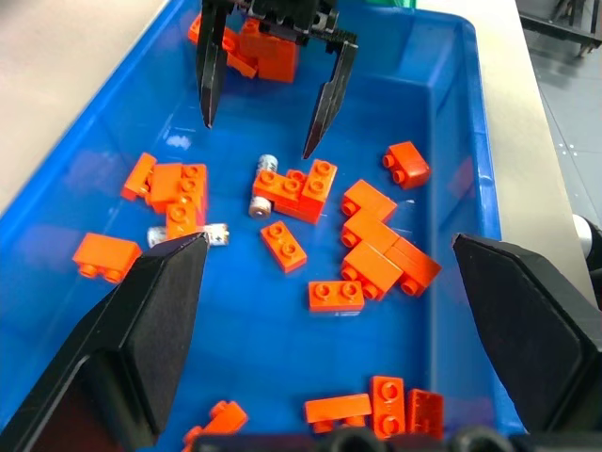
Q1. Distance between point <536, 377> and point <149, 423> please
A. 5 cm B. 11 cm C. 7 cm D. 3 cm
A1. C

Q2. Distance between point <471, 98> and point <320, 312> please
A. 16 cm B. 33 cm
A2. A

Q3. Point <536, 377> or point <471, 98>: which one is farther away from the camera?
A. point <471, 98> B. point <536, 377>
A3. A

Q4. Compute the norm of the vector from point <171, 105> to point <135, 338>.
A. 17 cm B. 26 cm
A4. B

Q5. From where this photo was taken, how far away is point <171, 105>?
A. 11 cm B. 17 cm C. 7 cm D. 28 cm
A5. D

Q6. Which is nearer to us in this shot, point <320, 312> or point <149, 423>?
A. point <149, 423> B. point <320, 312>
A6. A

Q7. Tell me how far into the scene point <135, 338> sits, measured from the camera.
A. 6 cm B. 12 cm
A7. A

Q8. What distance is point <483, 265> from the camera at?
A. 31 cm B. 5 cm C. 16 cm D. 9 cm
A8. D

